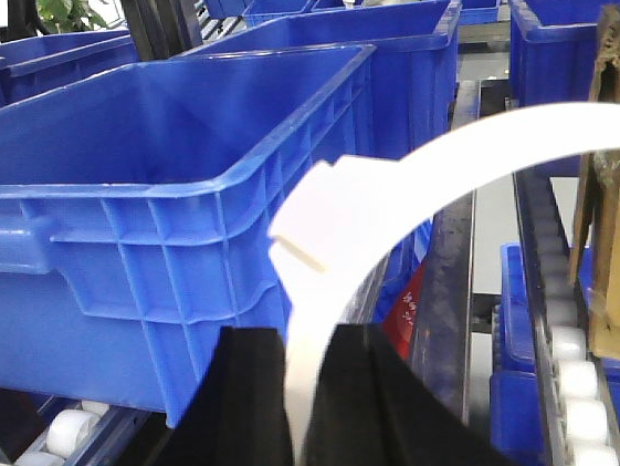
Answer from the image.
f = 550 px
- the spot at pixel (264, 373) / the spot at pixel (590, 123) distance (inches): 2.8
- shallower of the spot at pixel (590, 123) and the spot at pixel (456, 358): spot at pixel (590, 123)
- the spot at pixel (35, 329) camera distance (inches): 13.5
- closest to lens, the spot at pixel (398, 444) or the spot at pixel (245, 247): spot at pixel (398, 444)
